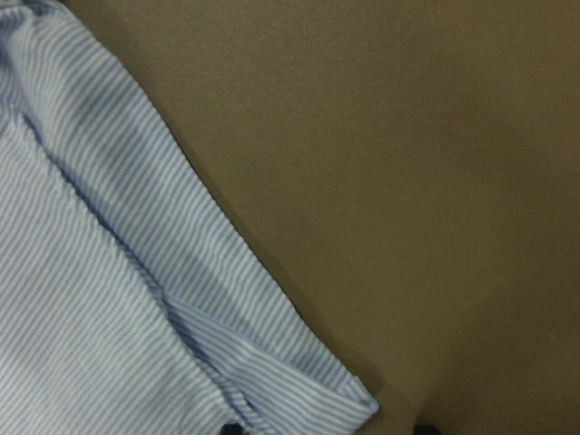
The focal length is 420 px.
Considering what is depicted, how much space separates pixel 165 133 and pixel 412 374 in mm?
118

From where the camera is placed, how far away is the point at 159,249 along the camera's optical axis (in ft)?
0.49

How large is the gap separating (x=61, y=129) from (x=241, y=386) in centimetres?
10.7

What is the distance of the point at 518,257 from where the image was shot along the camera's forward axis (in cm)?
13.1

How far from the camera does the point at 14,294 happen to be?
0.16 meters

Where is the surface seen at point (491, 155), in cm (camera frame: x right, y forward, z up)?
(6.2, 13.0, 1.9)

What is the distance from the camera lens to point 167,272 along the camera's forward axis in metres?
0.15

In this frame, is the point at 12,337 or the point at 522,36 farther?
the point at 12,337

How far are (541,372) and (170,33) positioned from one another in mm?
167

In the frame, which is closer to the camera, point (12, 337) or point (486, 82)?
point (486, 82)

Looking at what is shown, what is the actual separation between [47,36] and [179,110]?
4.8cm

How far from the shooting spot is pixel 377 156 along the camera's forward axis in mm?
137

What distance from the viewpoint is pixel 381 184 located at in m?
0.14

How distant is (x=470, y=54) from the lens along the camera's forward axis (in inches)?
5.07

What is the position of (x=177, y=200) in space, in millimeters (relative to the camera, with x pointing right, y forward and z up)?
(-40, 148, 5)

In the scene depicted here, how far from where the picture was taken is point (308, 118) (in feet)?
0.46

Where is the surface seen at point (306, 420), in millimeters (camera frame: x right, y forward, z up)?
(5, 140, -68)

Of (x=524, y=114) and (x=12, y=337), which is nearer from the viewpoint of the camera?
(x=524, y=114)

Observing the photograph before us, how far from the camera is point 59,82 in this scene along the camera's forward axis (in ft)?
0.46

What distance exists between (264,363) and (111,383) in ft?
0.18
